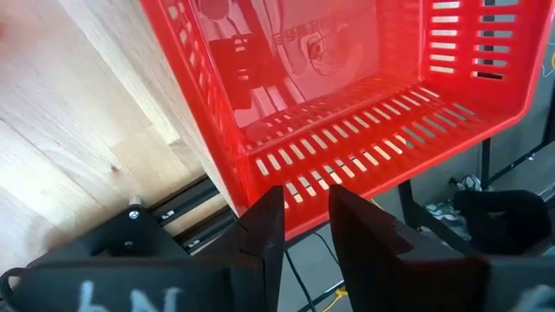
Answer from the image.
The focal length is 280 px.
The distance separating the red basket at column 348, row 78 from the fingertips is 21 cm.
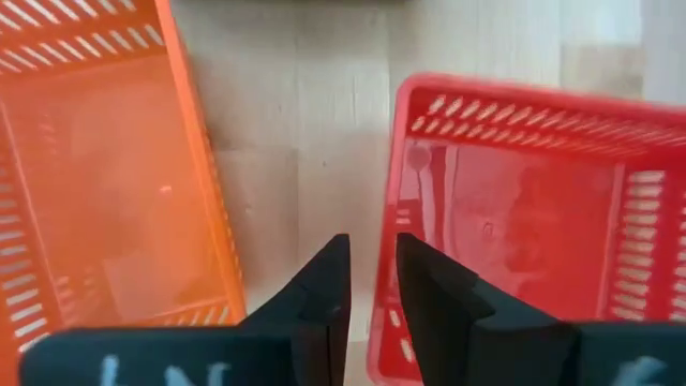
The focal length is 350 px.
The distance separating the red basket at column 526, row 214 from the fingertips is 11 cm.
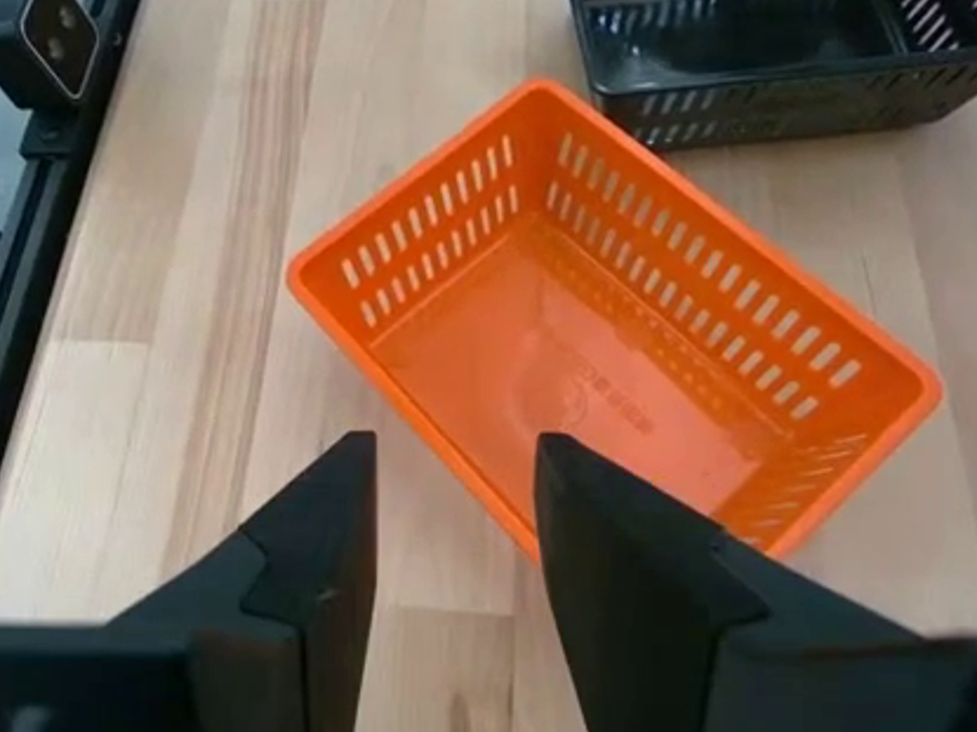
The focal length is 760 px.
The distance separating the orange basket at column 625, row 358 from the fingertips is 18 cm.
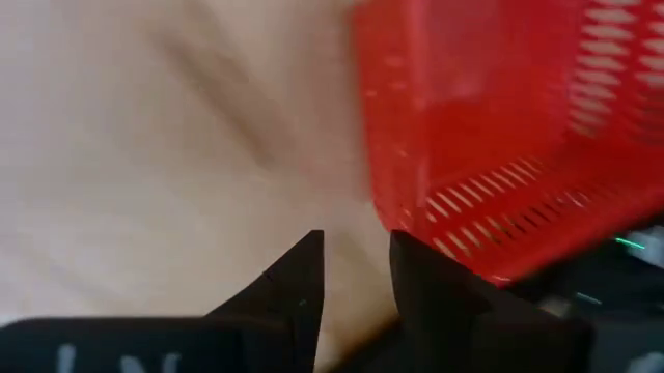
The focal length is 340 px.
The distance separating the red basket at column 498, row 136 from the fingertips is 10 cm.
